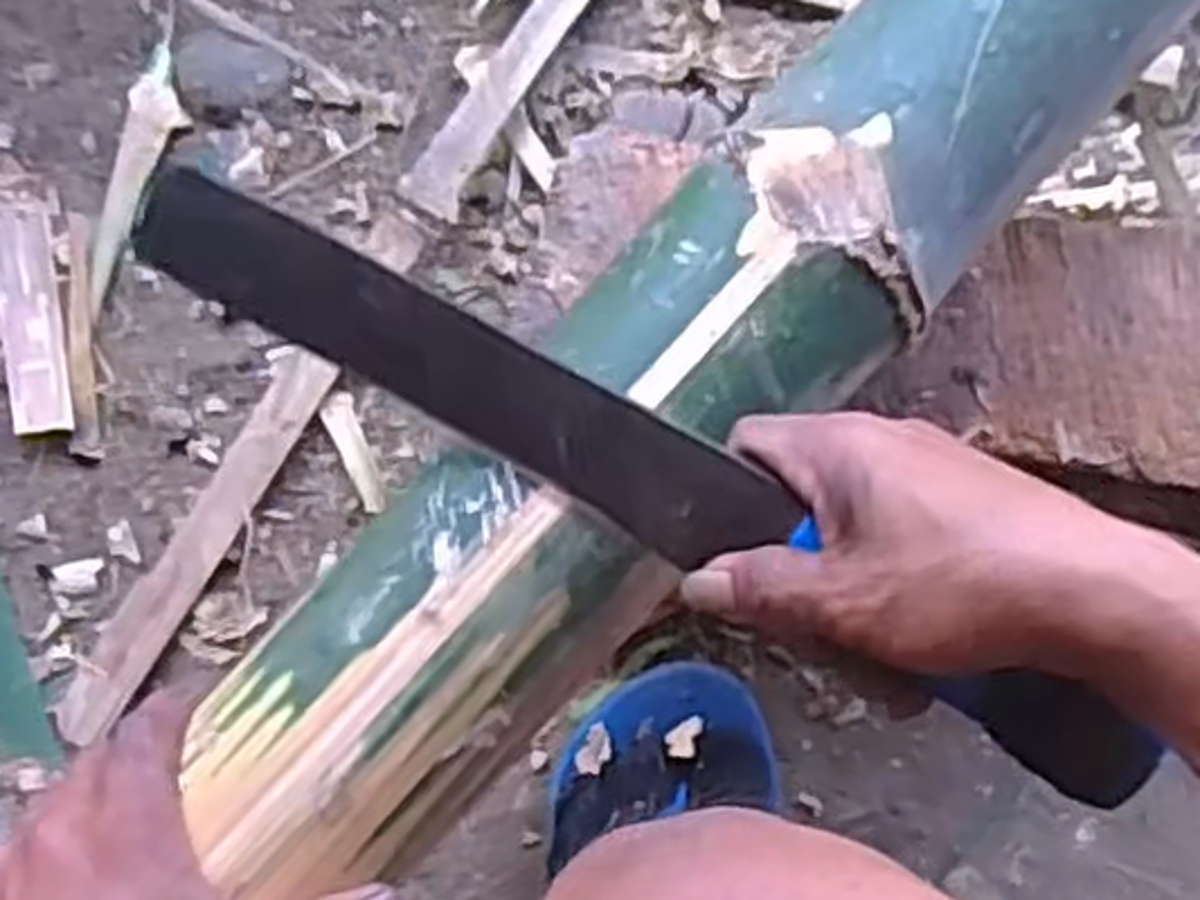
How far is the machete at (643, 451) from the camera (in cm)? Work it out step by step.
Edge pixels: (146, 187), (1153, 772)
Physical span ≈ 36.4 cm
Span in the image = √((1153 - 146)² + (772 - 187)²) = 1165 px
Focal length ≈ 1460 px
Depth = focal length · physical span / span in the image = 1460 · 36.4 / 1165 = 45.6 cm
